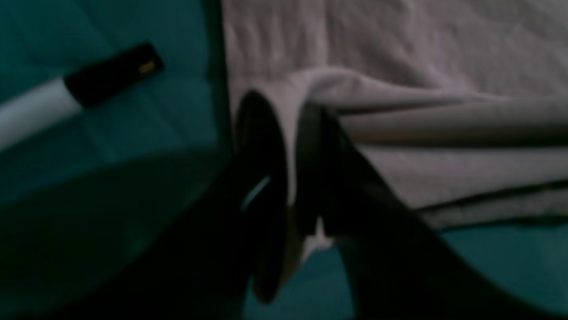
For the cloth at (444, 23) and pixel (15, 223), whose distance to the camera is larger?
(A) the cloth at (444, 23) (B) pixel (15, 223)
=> (A) the cloth at (444, 23)
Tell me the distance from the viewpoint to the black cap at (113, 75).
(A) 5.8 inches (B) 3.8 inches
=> (A) 5.8 inches
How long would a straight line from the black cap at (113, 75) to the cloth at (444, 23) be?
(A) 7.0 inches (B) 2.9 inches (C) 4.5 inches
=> (A) 7.0 inches
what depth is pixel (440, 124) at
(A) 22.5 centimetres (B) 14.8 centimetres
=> (B) 14.8 centimetres
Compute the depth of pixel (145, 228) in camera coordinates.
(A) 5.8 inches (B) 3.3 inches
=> (A) 5.8 inches
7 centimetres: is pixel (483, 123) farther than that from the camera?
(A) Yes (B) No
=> (A) Yes
